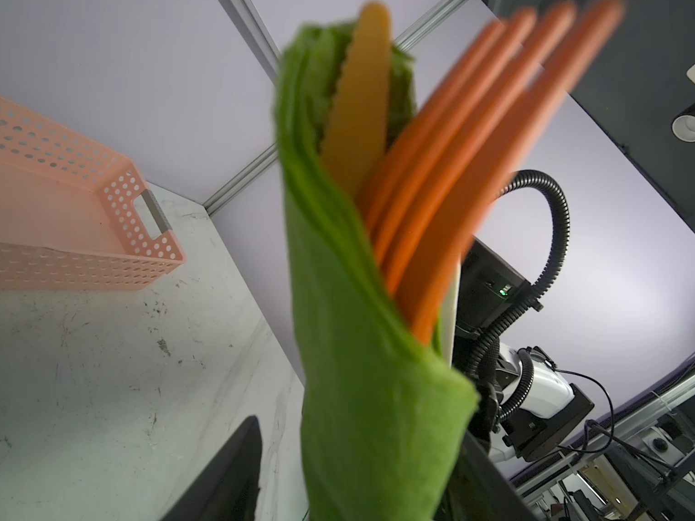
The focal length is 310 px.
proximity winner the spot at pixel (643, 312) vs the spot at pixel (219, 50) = spot at pixel (219, 50)
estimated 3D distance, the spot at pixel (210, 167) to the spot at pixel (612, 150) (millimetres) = 1005
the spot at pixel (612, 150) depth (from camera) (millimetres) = 723
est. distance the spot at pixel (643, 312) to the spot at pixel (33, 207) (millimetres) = 1133
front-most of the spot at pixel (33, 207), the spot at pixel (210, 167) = spot at pixel (33, 207)
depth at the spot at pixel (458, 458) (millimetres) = 78
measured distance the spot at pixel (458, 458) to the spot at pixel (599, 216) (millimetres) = 873
